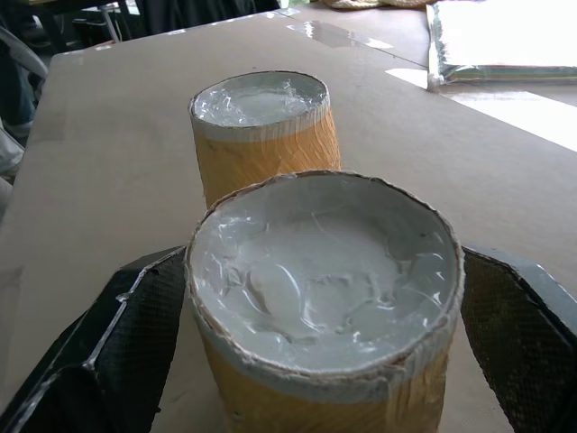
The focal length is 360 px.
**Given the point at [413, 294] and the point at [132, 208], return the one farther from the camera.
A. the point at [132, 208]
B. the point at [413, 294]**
A. the point at [132, 208]

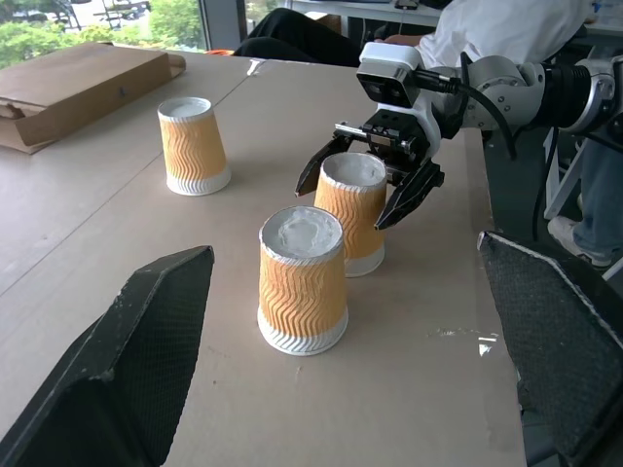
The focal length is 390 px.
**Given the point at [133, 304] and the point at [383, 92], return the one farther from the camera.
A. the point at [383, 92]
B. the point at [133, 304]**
A. the point at [383, 92]

